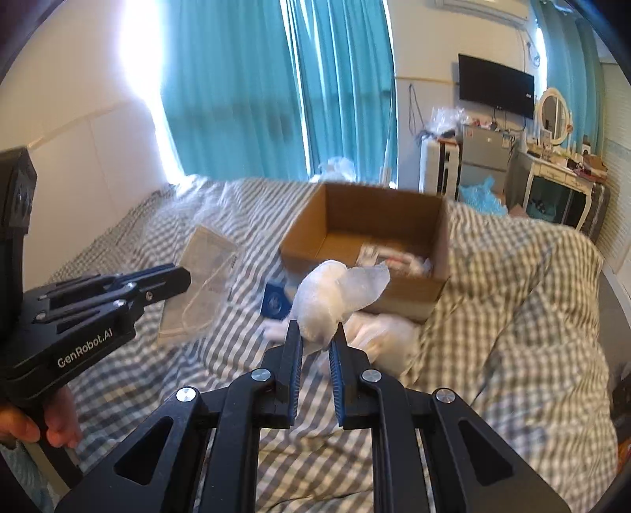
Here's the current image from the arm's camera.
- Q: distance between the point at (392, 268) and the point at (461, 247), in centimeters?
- 17.2 cm
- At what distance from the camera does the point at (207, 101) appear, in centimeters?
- 107.5 cm
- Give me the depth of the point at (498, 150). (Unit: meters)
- 1.253 m
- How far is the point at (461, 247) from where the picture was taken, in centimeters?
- 38.7 cm
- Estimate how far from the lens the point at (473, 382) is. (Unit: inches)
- 8.9 in
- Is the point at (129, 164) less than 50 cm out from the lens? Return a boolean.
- false
